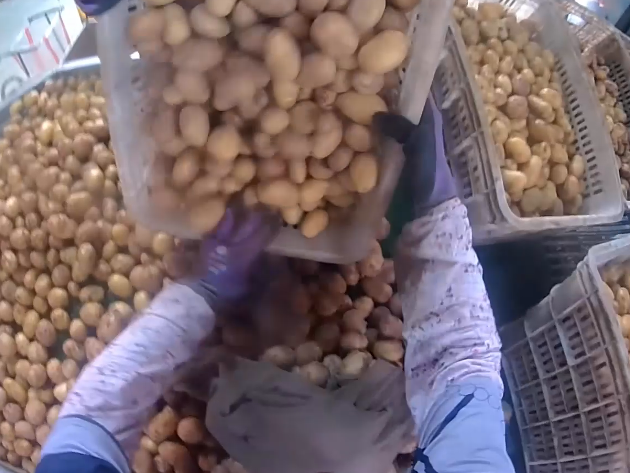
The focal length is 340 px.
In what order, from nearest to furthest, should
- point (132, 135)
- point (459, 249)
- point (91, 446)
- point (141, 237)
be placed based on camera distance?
point (91, 446) < point (459, 249) < point (132, 135) < point (141, 237)

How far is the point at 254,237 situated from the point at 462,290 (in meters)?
0.278

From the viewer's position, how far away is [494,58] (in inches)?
18.91

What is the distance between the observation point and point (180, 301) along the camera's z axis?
0.375 m

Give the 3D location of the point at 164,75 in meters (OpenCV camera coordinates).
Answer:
(-0.185, -0.202, 0.358)

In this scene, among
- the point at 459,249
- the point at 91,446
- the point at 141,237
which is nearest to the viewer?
the point at 91,446

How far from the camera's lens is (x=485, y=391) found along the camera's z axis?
27.6 centimetres

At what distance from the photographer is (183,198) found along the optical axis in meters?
0.492

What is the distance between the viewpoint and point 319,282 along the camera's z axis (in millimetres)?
567

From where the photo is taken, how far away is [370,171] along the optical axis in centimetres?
40.5

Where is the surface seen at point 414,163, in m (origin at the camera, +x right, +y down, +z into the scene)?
(0.112, -0.079, 0.359)

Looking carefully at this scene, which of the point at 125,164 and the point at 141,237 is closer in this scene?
the point at 125,164

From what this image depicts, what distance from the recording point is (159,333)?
33.9 centimetres

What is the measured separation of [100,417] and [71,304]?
380 millimetres

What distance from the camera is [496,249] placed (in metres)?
0.586

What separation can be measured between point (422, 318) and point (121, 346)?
1.096 ft

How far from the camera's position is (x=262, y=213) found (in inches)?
18.49

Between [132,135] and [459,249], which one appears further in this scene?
[132,135]

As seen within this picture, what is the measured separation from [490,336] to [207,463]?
1.431 feet

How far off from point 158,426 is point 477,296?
0.472 meters

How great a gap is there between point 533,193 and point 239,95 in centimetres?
47.8

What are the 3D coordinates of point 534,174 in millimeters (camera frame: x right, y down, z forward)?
(369, -98, 471)

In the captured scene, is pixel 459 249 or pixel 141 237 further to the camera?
pixel 141 237
